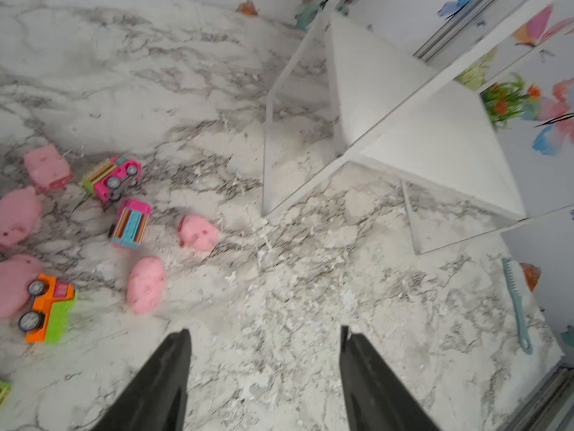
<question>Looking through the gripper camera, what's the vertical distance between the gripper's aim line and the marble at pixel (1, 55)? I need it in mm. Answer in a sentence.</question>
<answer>It's 54mm up.</answer>
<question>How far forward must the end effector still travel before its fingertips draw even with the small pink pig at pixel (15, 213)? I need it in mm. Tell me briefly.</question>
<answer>Around 145mm forward.</answer>
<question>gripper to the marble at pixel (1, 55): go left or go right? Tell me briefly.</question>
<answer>Confirmed: left.</answer>
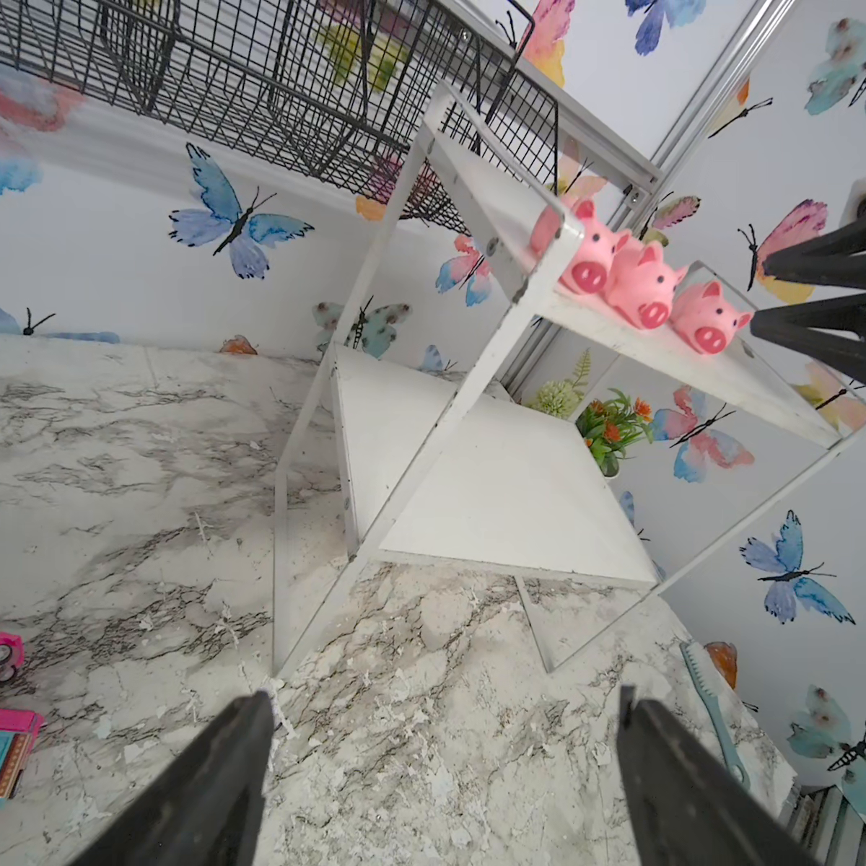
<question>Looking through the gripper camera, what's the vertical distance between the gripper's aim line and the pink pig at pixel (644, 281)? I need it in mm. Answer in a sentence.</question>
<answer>It's 50mm up.</answer>
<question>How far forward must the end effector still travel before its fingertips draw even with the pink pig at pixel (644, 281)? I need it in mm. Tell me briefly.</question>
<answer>Around 158mm forward.</answer>
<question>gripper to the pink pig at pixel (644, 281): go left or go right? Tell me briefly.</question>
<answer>Confirmed: right.</answer>
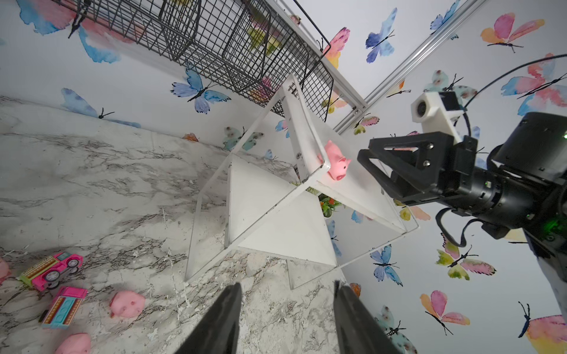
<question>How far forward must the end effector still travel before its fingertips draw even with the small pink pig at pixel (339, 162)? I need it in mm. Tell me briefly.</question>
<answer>Around 152mm forward.</answer>
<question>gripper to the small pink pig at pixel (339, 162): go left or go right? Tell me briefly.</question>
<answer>Confirmed: right.</answer>
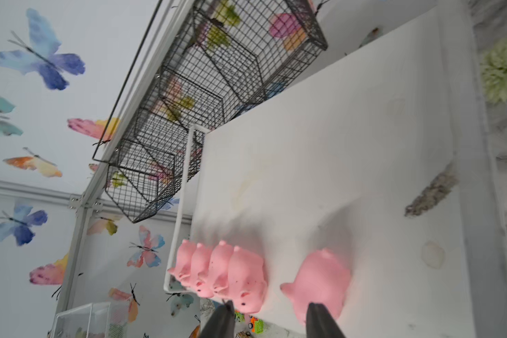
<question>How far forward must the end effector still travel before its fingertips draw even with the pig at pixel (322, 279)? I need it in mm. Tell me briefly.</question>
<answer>Around 37mm forward.</answer>
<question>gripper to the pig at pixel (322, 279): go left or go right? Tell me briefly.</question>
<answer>Confirmed: right.</answer>
